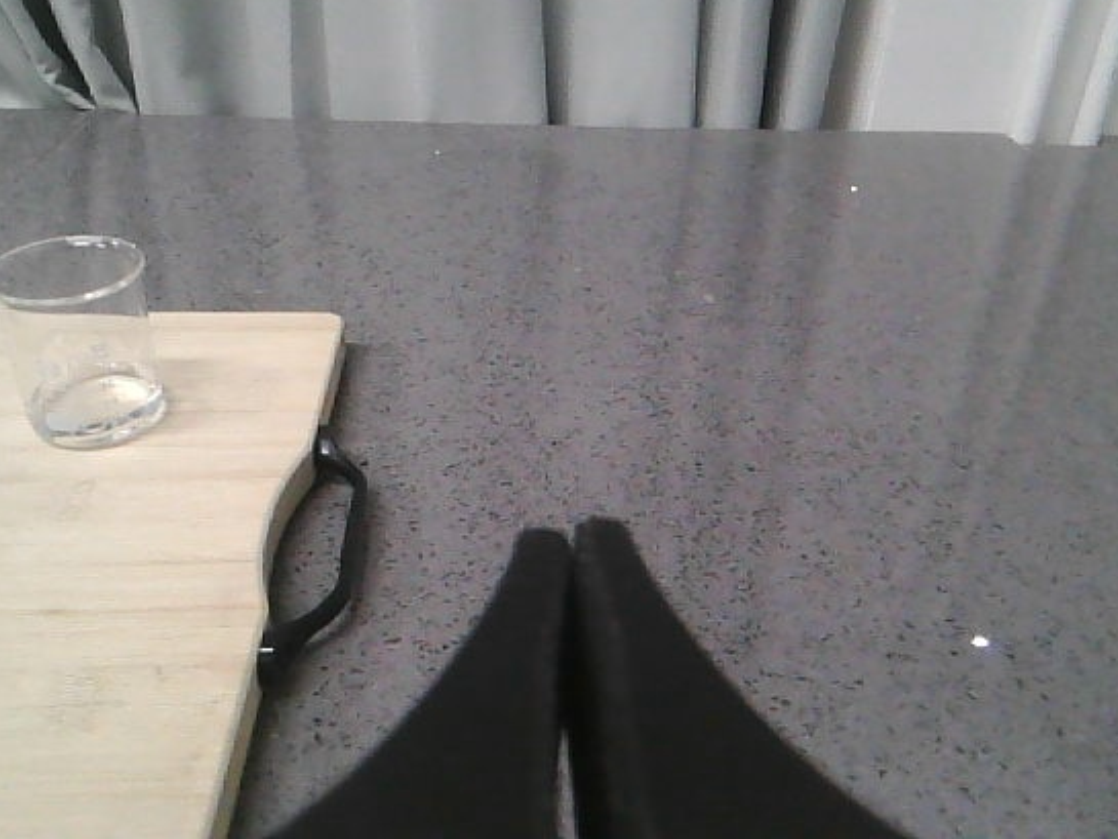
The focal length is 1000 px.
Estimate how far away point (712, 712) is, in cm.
7.7
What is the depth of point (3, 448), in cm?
35.2
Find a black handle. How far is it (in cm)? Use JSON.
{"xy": [284, 638], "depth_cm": 28.9}
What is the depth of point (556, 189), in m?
0.64
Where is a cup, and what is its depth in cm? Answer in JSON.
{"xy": [66, 296], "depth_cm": 33.7}
